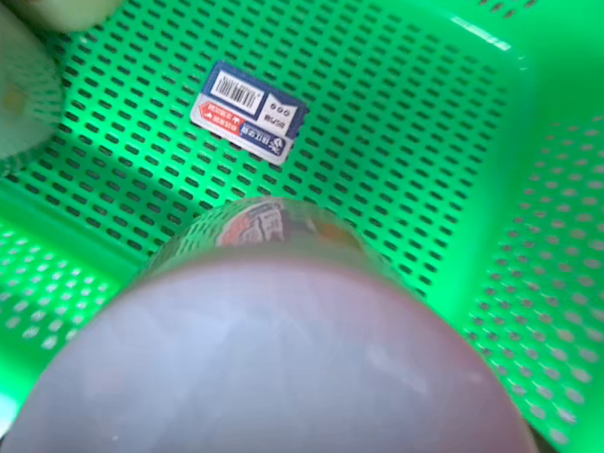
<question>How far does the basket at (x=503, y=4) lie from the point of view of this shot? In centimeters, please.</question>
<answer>26.2</answer>
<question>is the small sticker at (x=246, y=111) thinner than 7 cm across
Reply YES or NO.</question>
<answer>YES</answer>
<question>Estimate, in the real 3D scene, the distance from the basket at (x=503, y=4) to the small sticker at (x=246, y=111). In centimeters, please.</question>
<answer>14.2</answer>
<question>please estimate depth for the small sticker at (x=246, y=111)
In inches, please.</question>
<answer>10.7</answer>
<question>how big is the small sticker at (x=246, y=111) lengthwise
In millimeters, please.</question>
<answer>56</answer>
